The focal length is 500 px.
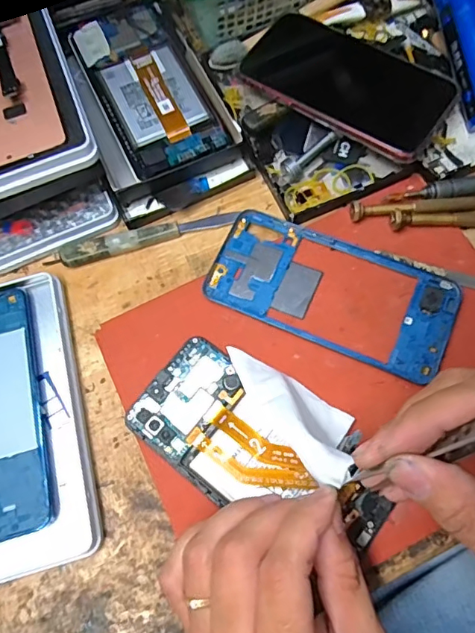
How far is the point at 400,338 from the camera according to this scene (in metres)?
0.312

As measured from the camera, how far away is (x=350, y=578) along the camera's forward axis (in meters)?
0.222

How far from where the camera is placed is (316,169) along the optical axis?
36.8cm

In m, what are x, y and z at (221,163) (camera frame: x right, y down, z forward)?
(-0.012, -0.115, 0.374)

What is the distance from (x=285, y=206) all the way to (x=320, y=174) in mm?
36

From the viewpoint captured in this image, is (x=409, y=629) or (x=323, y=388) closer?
(x=323, y=388)

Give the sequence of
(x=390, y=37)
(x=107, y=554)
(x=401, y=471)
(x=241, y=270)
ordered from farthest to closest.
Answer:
(x=390, y=37)
(x=241, y=270)
(x=107, y=554)
(x=401, y=471)

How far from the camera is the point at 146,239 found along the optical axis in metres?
0.348

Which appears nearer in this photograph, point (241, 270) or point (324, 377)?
point (324, 377)

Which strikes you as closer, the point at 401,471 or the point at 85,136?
the point at 401,471

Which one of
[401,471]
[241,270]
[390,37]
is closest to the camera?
[401,471]

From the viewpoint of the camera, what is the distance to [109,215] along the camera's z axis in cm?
35.5

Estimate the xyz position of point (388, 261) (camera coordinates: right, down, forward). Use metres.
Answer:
(0.101, -0.037, 0.330)

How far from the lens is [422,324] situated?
313 millimetres

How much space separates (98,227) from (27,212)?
0.050m

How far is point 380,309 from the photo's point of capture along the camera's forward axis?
320 millimetres

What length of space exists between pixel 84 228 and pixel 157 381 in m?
0.125

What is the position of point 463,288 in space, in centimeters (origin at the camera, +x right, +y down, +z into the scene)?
(14.7, -1.8, 32.2)

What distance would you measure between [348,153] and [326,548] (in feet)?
0.879

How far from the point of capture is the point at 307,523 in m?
0.212

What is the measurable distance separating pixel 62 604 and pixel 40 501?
0.057 m

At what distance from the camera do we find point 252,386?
0.294 meters

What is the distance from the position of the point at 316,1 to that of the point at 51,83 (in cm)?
22.5
